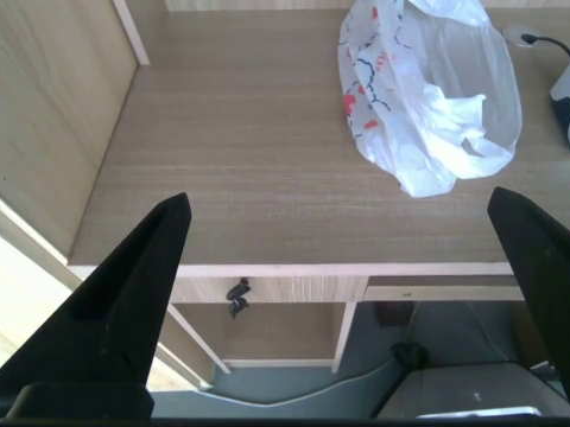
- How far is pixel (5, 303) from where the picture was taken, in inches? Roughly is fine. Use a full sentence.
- Seen from the camera, pixel (5, 303) lies at a depth of 17 inches.
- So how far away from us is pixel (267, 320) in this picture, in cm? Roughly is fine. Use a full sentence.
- From where the picture was taken, pixel (267, 320) is about 95 centimetres away.
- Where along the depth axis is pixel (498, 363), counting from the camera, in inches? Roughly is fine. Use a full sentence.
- Pixel (498, 363) is at a depth of 38 inches.
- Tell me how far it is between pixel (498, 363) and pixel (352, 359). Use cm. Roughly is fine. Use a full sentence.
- In the real scene, pixel (498, 363) and pixel (352, 359) are separated by 37 centimetres, point to point.
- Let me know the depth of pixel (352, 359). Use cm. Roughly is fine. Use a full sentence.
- Looking through the camera, pixel (352, 359) is about 100 centimetres away.
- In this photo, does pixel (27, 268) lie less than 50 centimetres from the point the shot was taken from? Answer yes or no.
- yes
